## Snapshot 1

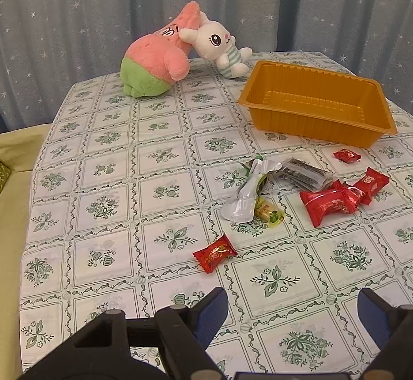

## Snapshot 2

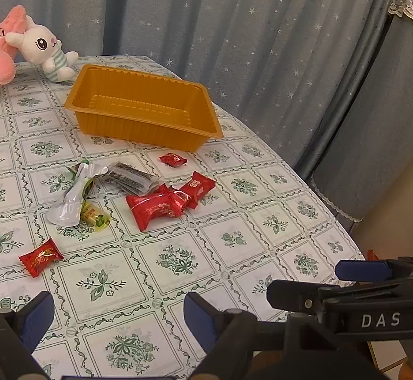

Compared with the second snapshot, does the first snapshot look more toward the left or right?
left

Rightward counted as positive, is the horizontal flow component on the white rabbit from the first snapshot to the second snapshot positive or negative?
negative

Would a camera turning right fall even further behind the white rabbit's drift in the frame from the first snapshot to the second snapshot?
yes

